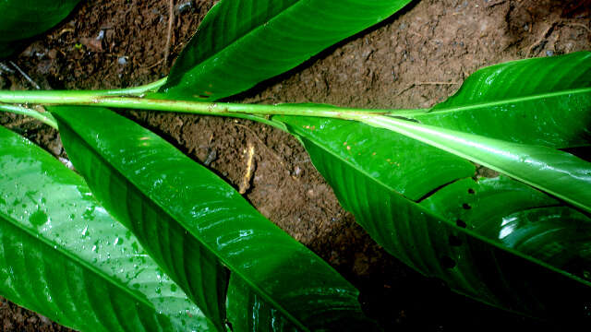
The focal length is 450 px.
> Give me the width of the root fragment located at (248, 170), please. Give it in centimeters.
That'd be about 0.6 cm.
> How long is the root fragment located at (248, 170), in centimeters?
Around 4.8 cm long.
> Compare the depth of the root fragment located at (248, 170) and the broad lance-shaped leaf located at (524, 101); which is closer to the camera?
The broad lance-shaped leaf, I think.
